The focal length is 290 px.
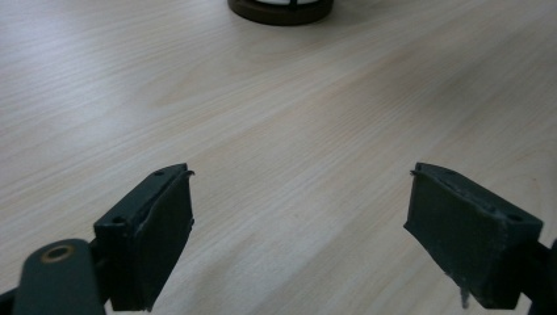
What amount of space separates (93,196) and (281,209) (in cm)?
9.2

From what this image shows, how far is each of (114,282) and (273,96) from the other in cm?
15.1

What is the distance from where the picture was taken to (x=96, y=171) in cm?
14.8

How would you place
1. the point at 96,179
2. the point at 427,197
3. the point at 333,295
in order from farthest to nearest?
the point at 96,179
the point at 333,295
the point at 427,197

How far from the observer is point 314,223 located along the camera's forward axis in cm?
13.5

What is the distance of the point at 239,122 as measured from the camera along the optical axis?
176mm

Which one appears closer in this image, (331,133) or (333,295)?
(333,295)

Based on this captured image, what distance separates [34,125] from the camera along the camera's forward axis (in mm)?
165

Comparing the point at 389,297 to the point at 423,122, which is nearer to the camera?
the point at 389,297

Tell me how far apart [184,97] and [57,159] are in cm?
7.9

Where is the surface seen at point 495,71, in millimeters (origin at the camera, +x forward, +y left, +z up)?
(229, -176, 70)

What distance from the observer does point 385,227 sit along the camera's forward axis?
0.135 meters

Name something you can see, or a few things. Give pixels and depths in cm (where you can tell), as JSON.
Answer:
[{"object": "tabletop", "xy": [276, 118], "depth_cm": 18.0}, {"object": "holder", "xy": [280, 9]}]

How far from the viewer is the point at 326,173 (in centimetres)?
15.4

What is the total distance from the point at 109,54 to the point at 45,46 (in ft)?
0.169

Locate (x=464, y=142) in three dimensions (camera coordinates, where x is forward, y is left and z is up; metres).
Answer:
(0.175, -0.115, 0.010)

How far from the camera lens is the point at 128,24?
24.8 centimetres

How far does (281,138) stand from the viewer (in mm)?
169
